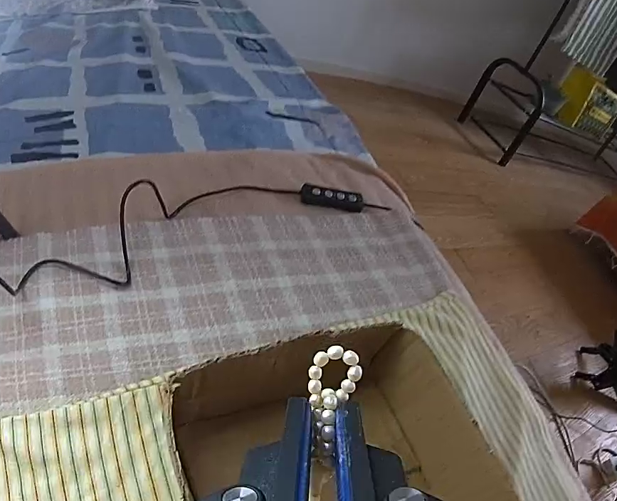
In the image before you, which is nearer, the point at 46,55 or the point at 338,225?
the point at 338,225

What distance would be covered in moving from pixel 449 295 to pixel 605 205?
1.282 meters

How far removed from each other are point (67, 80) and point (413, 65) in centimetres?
157.4

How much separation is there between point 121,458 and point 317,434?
0.175m

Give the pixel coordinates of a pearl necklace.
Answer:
(335, 376)

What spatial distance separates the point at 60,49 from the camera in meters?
0.604

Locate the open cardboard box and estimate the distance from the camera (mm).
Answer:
[468, 421], 245 mm

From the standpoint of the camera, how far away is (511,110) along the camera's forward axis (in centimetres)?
201.7

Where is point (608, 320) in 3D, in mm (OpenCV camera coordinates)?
(943, 194, 1132)

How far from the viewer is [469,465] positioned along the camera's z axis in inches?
9.49

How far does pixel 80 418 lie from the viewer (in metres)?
0.228

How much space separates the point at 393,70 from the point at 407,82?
4.20 inches

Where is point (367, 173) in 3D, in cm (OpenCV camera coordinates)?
(7.4, -9.7, 54.5)

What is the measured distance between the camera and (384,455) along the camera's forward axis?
0.302ft

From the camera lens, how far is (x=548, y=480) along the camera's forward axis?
0.294 m

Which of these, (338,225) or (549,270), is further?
(549,270)

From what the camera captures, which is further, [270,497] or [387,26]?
[387,26]

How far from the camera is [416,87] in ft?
6.138

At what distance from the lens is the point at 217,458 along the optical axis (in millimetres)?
236
